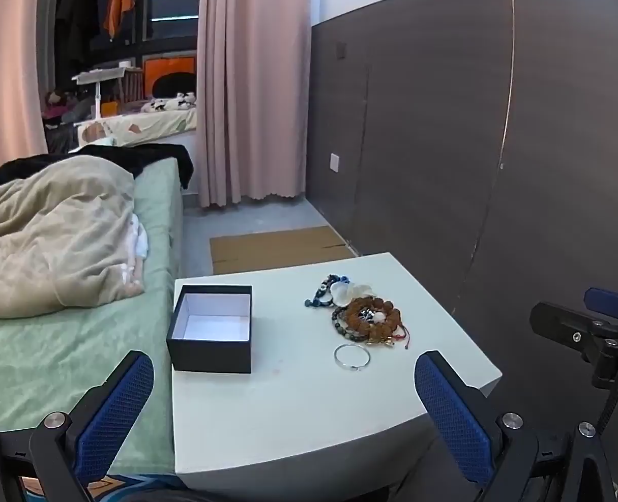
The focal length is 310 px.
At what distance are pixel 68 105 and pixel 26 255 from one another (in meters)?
2.340

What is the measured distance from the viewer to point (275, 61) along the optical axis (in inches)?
62.63

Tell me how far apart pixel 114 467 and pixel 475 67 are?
112.2 centimetres

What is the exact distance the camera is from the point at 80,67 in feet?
4.860

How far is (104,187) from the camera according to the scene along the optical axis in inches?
27.10

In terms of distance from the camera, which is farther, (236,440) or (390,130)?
(390,130)

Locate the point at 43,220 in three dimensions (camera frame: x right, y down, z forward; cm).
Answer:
(-61.7, -7.8, 53.8)

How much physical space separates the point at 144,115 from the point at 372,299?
1780 mm

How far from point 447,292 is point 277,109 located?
1403mm

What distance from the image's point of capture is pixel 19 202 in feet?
1.811

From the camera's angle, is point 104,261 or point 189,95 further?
point 189,95

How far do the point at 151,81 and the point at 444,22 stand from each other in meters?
2.255

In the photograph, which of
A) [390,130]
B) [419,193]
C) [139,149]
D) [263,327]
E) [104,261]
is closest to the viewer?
[263,327]

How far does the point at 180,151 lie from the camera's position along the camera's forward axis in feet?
4.666

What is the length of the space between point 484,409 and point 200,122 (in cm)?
181.9

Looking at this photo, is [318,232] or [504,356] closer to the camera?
[504,356]

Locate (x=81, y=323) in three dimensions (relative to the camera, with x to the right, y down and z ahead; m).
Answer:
(-0.374, 0.119, 0.407)

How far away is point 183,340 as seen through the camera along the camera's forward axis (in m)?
0.337

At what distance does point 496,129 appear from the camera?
68.7 centimetres

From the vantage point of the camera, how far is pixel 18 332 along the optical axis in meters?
0.348

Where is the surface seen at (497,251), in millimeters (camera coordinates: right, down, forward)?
(519, -4, 751)

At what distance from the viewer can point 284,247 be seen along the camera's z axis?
157.2cm

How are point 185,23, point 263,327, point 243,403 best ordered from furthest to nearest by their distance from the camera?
point 185,23
point 263,327
point 243,403
